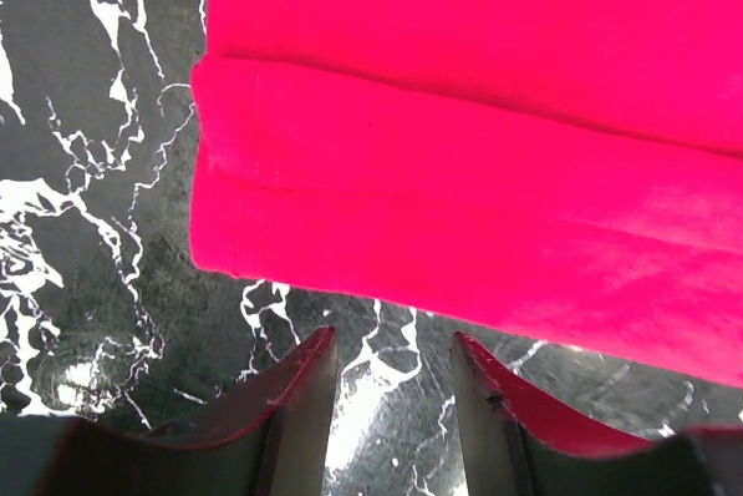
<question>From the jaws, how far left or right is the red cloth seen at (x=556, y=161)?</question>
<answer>48 millimetres to the right, approximately.</answer>
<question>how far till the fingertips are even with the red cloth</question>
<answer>That'd be 39 millimetres.</answer>
